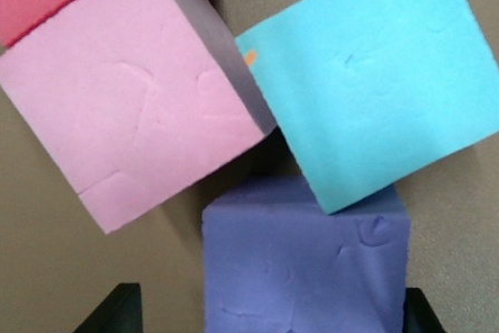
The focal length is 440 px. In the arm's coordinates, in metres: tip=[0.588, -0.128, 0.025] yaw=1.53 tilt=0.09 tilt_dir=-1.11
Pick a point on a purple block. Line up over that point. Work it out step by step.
Purple block: at (306, 302)
Spot straight below the gripper: (270, 309)
Gap right in the image ≈ 0.015 m
Gap up in the image ≈ 0.017 m
Image right, in the arm's axes = (cos(yaw), sin(yaw)) = (cos(1.53), sin(1.53)) = (0.041, 0.999)
Image up, in the arm's axes = (-sin(yaw), cos(yaw)) = (-0.999, 0.041)
Move = gap right × image right + gap up × image up = 0.015 × (0.041, 0.999) + 0.017 × (-0.999, 0.041) = (-0.016, 0.016) m
New position = tip + move = (0.588, -0.128) + (-0.016, 0.016) = (0.572, -0.112) m
Distance to move = √((-0.016)² + 0.016²) = 0.023 m
Lined up before moving (within 0.02 m)? 0.023 ≥ 0.02, so no
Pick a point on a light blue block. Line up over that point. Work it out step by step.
Light blue block: at (375, 69)
Spot straight below the gripper: (270, 309)
Gap right in the image ≈ 0.035 m
Gap up in the image ≈ 0.088 m
Image right, in the arm's axes = (cos(yaw), sin(yaw)) = (cos(1.53), sin(1.53)) = (0.041, 0.999)
Image up, in the arm's axes = (-sin(yaw), cos(yaw)) = (-0.999, 0.041)
Move = gap right × image right + gap up × image up = 0.035 × (0.041, 0.999) + 0.088 × (-0.999, 0.041) = (-0.086, 0.039) m
New position = tip + move = (0.588, -0.128) + (-0.086, 0.039) = (0.502, -0.089) m
Distance to move = √((-0.086)² + 0.039²) = 0.094 m
Lined up before moving (within 0.02 m)? 0.094 ≥ 0.02, so no
